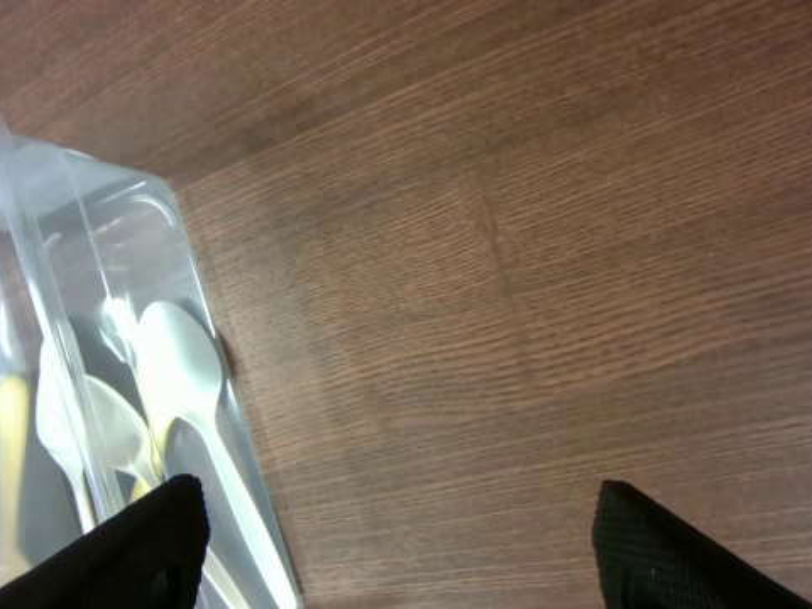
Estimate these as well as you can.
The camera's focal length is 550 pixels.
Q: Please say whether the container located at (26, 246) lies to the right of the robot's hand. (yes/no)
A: no
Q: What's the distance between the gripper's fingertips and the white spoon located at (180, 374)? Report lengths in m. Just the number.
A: 0.211
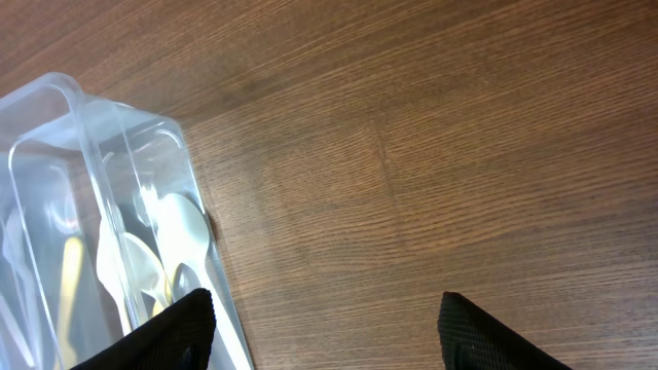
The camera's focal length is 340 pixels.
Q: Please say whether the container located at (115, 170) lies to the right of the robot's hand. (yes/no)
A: no
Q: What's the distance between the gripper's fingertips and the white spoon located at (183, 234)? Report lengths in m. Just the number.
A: 0.222
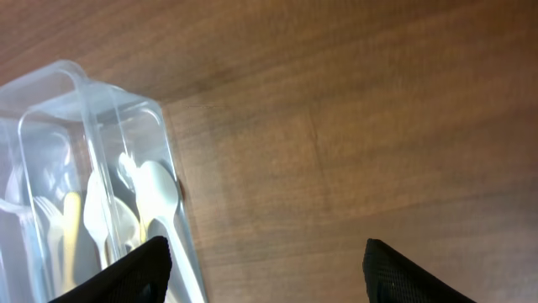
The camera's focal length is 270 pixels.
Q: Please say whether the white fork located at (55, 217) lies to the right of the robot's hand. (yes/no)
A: no
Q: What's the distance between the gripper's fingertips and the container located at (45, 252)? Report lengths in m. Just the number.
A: 0.385
